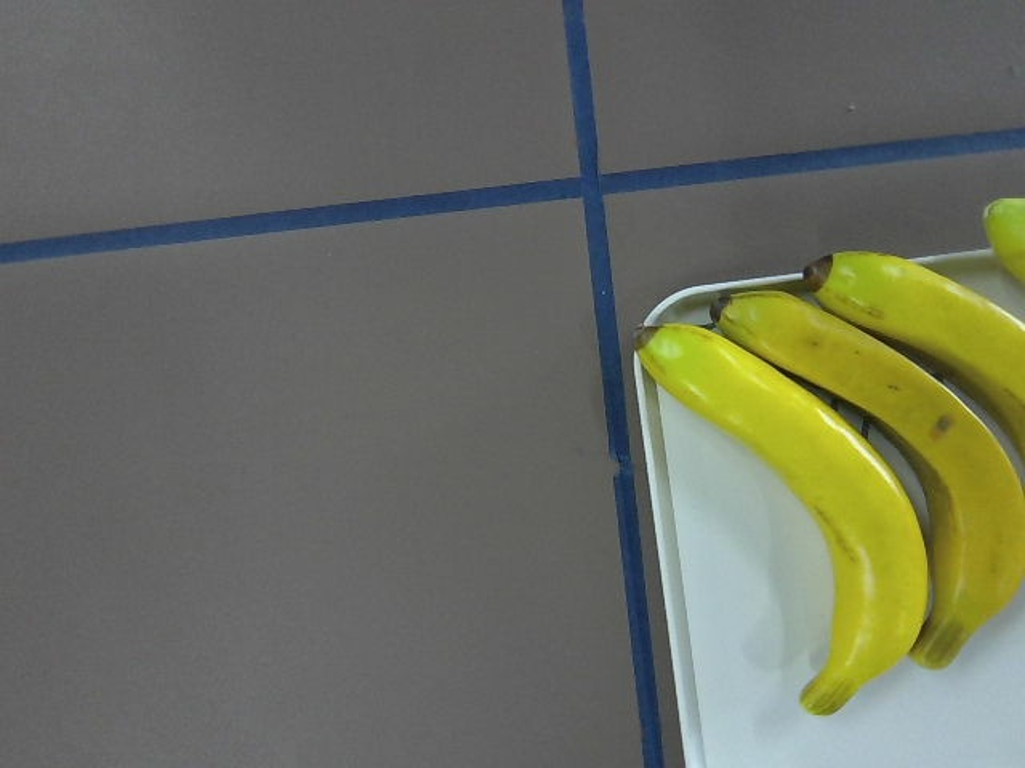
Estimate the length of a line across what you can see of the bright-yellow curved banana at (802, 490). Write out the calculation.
Physical span ~ 16.3 cm
Endpoints: (734, 344), (887, 670)
Span in the image = sqrt((887 - 734)**2 + (670 - 344)**2) = 360 px
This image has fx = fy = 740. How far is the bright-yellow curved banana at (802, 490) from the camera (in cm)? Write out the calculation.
Distance = focal length * physical span / span in the image = 740 * 16.3 / 360 = 33.5 cm
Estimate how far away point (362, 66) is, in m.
0.36
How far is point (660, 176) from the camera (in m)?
0.36
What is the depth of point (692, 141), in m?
0.36
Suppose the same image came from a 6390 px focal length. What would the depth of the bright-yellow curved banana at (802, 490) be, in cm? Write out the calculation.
Distance = focal length * physical span / span in the image = 6390 * 16.3 / 360 = 289.3 cm
